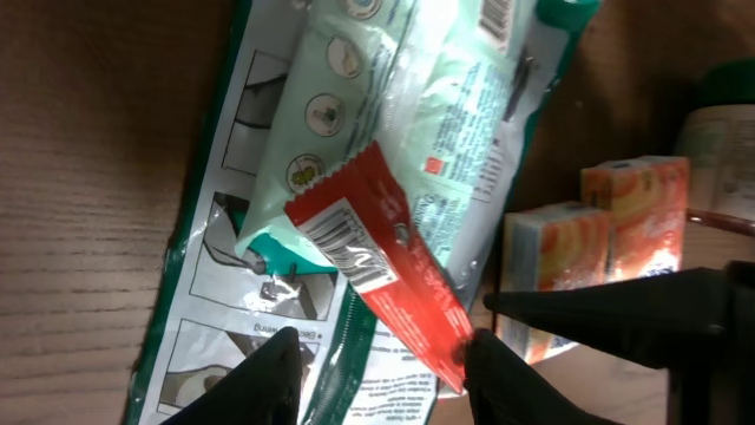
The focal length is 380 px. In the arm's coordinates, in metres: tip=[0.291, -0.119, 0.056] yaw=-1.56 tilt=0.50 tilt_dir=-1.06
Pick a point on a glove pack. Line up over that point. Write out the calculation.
Glove pack: pixel (214, 296)
Going straight down, the gripper lands at: (315, 274)
Error right in the image ≈ -0.036 m
Error up in the image ≈ -0.005 m
Image right, in the arm's axes = (cos(yaw), sin(yaw)) = (cos(-1.56), sin(-1.56)) = (0.011, -1.000)
Image up, in the arm's axes = (-sin(yaw), cos(yaw)) = (1.000, 0.011)
Move = error right × image right + error up × image up = -0.036 × (0.011, -1.000) + (-0.005) × (1.000, 0.011) = (-0.005, 0.036) m
New position = tip + move = (0.291, -0.119) + (-0.005, 0.036) = (0.286, -0.083) m
Distance to move = √((-0.005)² + 0.036²) = 0.036 m
Lined up to begin with (within 0.02 m)? 0.036 ≥ 0.02, so no
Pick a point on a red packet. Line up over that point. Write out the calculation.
Red packet: pixel (404, 274)
Going straight down, the gripper lands at: (315, 274)
Error right in the image ≈ 0.019 m
Error up in the image ≈ 0.008 m
Image right, in the arm's axes = (cos(yaw), sin(yaw)) = (cos(-1.56), sin(-1.56)) = (0.011, -1.000)
Image up, in the arm's axes = (-sin(yaw), cos(yaw)) = (1.000, 0.011)
Move = error right × image right + error up × image up = 0.019 × (0.011, -1.000) + 0.008 × (1.000, 0.011) = (0.008, -0.019) m
New position = tip + move = (0.291, -0.119) + (0.008, -0.019) = (0.299, -0.138) m
Distance to move = √(0.008² + (-0.019)²) = 0.021 m
Lined up to begin with (within 0.02 m)? 0.021 ≥ 0.02, so no
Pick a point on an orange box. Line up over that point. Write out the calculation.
Orange box: pixel (602, 224)
Going straight down, the gripper lands at: (315, 274)
Error right in the image ≈ 0.138 m
Error up in the image ≈ 0.008 m
Image right, in the arm's axes = (cos(yaw), sin(yaw)) = (cos(-1.56), sin(-1.56)) = (0.011, -1.000)
Image up, in the arm's axes = (-sin(yaw), cos(yaw)) = (1.000, 0.011)
Move = error right × image right + error up × image up = 0.138 × (0.011, -1.000) + 0.008 × (1.000, 0.011) = (0.010, -0.138) m
New position = tip + move = (0.291, -0.119) + (0.010, -0.138) = (0.301, -0.257) m
Distance to move = √(0.010² + (-0.138)²) = 0.138 m
Lined up to begin with (within 0.02 m)? 0.138 ≥ 0.02, so no
